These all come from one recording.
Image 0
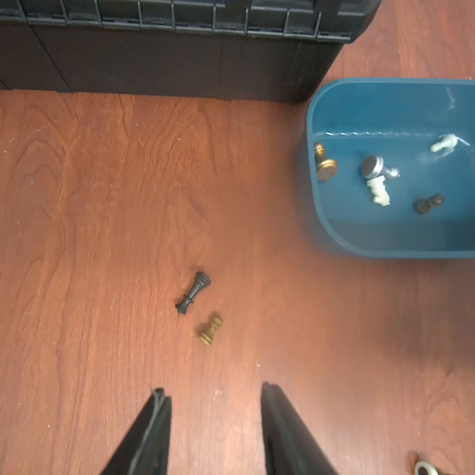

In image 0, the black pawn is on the right.
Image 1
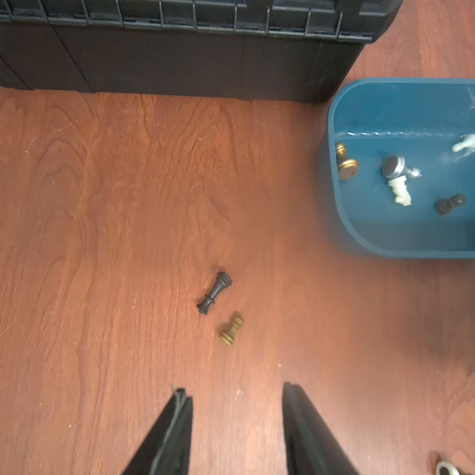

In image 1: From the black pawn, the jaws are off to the left as seen in the photo.
